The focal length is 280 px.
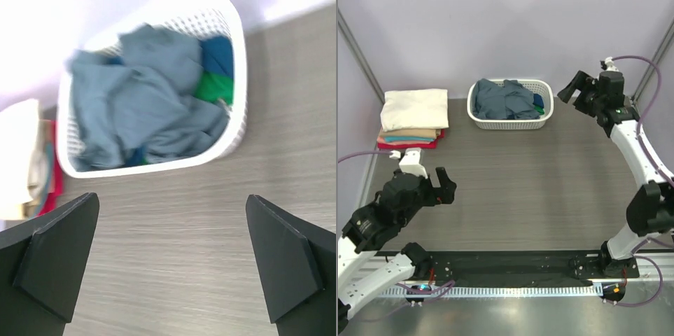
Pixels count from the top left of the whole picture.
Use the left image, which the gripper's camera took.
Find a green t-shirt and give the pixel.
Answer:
(213,87)

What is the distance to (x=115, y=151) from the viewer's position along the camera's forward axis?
442 millimetres

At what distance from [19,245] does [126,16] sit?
42.3 cm

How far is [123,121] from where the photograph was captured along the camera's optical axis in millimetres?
426

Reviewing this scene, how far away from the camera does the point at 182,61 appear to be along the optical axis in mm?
395

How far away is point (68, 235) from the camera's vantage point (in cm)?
11.1

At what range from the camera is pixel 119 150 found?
43.8 centimetres

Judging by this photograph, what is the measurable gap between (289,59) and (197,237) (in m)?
0.297

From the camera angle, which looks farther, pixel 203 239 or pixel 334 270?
pixel 203 239

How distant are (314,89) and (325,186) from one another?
0.132m

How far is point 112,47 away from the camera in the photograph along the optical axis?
48.3 centimetres

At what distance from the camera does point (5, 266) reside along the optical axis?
2.80 inches

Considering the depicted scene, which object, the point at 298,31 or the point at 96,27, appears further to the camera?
the point at 96,27

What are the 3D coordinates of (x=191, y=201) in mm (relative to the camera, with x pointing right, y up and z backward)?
(38, -54, -445)

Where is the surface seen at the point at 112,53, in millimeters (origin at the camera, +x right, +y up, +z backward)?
(-99, 206, -494)

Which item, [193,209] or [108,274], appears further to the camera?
[108,274]

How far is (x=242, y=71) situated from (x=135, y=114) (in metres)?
0.167

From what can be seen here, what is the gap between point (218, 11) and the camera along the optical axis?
0.395 meters
